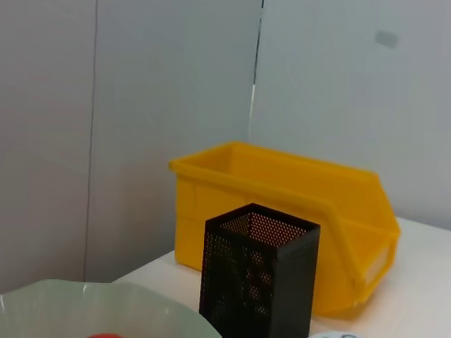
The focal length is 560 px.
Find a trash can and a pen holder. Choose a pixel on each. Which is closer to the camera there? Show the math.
Trash can: at (296, 201), depth ≈ 51.5 cm
Pen holder: at (259, 274), depth ≈ 43.0 cm
Comparison: 43.0 < 51.5
Closer to the camera: pen holder
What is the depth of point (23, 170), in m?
0.51
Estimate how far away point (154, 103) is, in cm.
66.9
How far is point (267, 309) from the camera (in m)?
0.43
